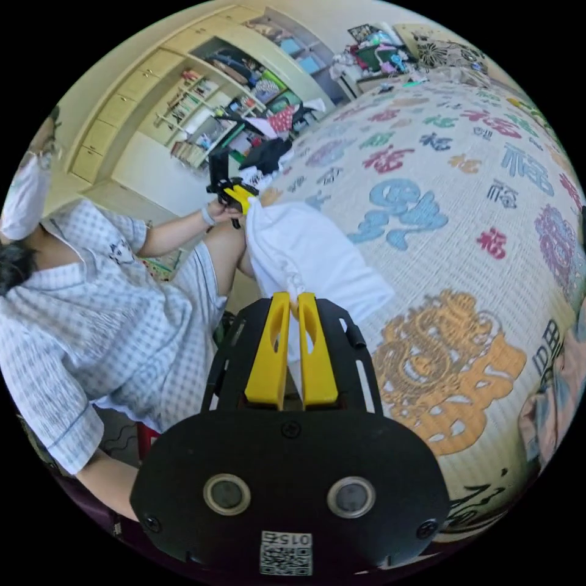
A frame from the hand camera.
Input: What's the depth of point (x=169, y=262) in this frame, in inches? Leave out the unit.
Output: 64.4
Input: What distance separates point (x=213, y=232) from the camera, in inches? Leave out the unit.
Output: 21.9
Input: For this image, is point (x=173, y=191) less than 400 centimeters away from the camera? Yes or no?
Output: Yes
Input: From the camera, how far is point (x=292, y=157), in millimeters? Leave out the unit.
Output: 616
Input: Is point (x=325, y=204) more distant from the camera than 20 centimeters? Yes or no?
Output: Yes
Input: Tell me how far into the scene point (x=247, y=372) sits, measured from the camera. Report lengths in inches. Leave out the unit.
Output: 2.6
